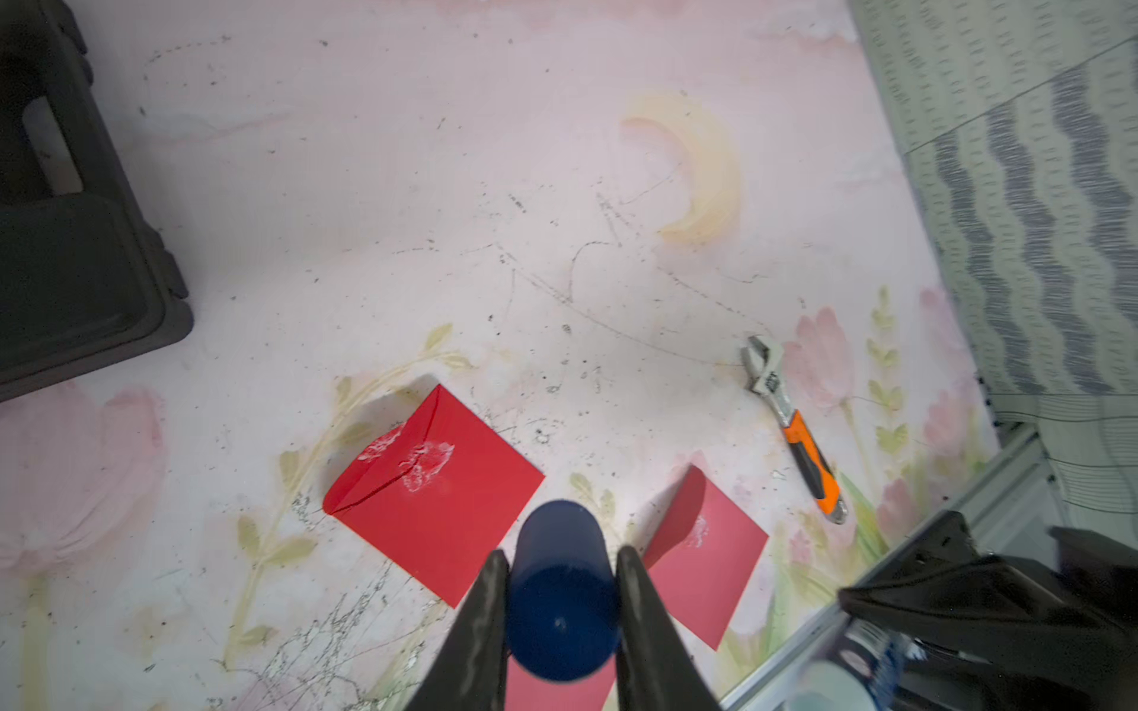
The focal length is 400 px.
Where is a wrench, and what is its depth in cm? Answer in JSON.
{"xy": [760, 354], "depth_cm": 40.8}
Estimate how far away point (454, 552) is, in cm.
29.7
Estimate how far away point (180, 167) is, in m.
0.27
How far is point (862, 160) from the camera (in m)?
0.50
